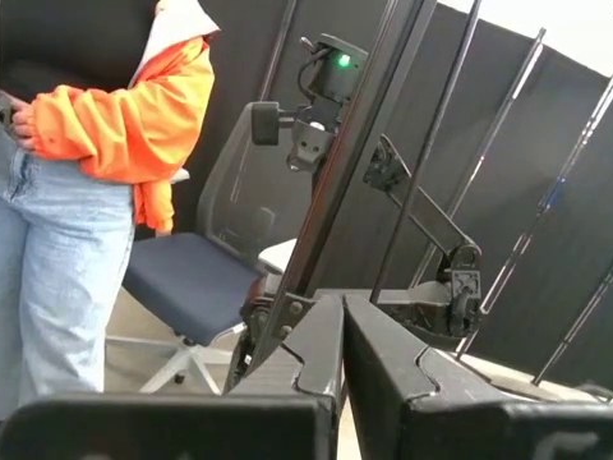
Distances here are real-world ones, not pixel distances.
Between the spot at pixel 524,210 and the spot at pixel 450,254, the distance is 1.76 metres.
Between the spot at pixel 576,222 and the spot at pixel 68,127, the distance is 2.30 metres.
Between the spot at pixel 586,381 and the spot at pixel 565,188, the distance is 1.16 metres.
Between the spot at pixel 586,381 and the spot at pixel 450,254, the one that lies farther from the camera is the spot at pixel 586,381.
The camera sees the spot at pixel 499,261 at a depth of 2.20 metres.
Measured from the camera, the spot at pixel 68,127 is 0.73 metres away.
